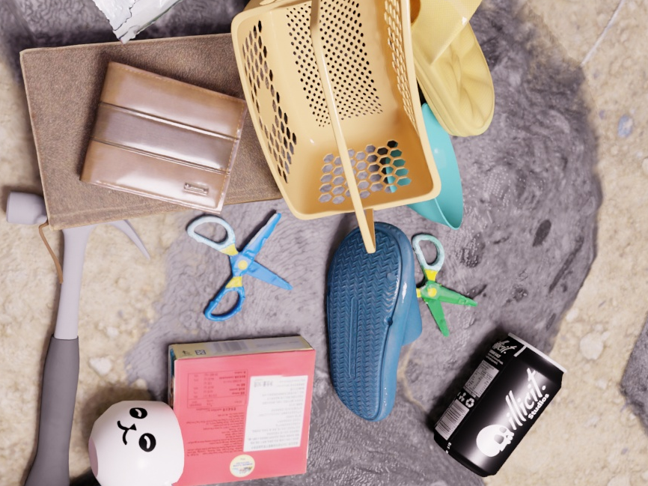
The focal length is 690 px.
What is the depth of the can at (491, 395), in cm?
75.6
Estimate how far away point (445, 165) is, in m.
0.632
